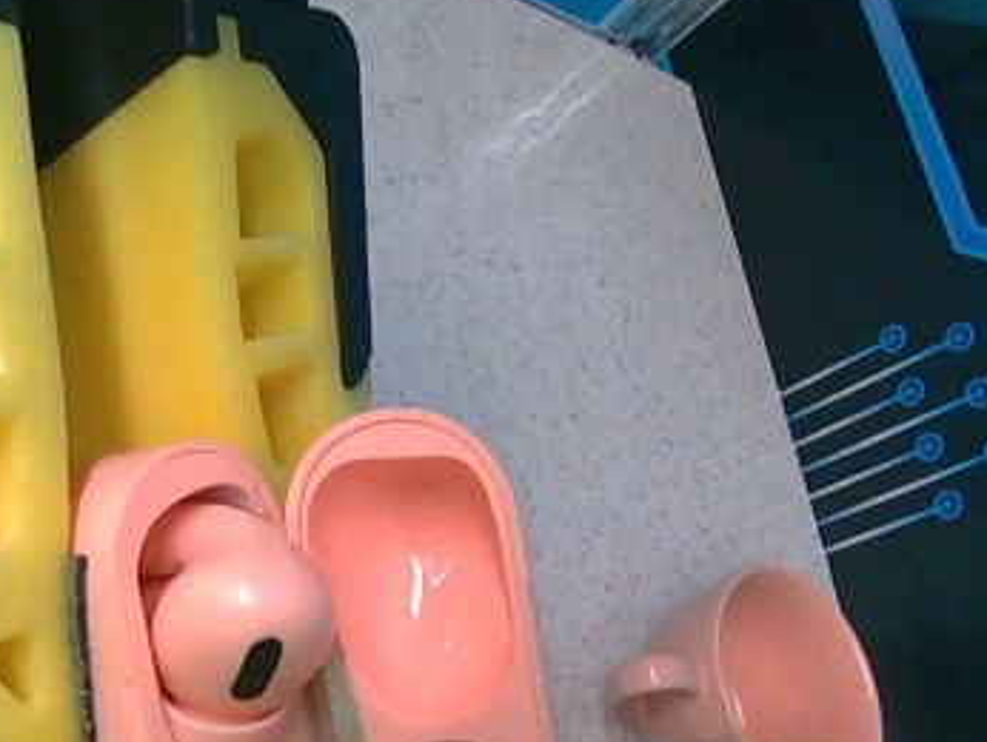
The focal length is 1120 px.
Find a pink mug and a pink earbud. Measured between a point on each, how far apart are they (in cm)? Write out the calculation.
Pink mug: pixel (757, 672), depth ≈ 55.8 cm
Pink earbud: pixel (235, 600), depth ≈ 8.9 cm
Gap in the image plane ≈ 18.5 cm
Depth gap = 55.8 - 8.9 = 46.9 cm
Distance = √(gap in the image plane² + depth gap²) = √(18.5² + 46.9²) = 50.4 cm
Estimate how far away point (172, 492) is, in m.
0.094
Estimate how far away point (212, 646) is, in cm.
8.9
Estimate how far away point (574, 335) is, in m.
0.632
